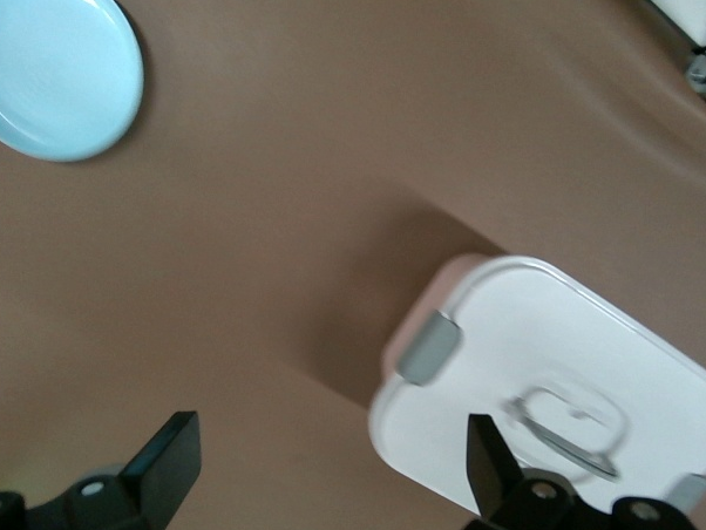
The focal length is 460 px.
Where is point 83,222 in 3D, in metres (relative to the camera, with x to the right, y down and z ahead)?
(-0.298, -0.047, 0.506)

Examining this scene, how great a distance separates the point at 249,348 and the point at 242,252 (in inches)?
4.66

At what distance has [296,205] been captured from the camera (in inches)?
20.15

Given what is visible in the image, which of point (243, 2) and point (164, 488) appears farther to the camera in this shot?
point (243, 2)

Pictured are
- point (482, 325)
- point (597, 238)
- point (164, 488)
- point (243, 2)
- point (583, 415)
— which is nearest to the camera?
point (164, 488)

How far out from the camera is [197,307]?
1.754ft

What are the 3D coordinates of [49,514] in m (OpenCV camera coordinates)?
(-0.068, 0.056, 0.103)

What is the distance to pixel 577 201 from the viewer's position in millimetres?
523

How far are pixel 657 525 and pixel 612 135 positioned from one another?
1.697 ft

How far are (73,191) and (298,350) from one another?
0.306 meters

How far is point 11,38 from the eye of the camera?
1.495 feet

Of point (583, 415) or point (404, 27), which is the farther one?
point (404, 27)

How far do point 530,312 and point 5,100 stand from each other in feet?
1.829

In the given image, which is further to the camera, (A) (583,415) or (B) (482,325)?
(A) (583,415)

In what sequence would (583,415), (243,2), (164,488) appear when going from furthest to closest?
(243,2)
(583,415)
(164,488)

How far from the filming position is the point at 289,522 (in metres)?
0.611

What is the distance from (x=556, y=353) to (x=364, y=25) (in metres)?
0.376

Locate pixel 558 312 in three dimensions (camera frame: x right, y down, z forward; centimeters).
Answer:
(17.8, 4.1, 38.9)

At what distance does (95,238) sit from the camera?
0.511 m

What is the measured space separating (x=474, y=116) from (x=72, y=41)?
1.383 feet

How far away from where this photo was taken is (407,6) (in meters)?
0.468

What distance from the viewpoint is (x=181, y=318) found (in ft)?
1.761

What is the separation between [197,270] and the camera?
0.524 metres
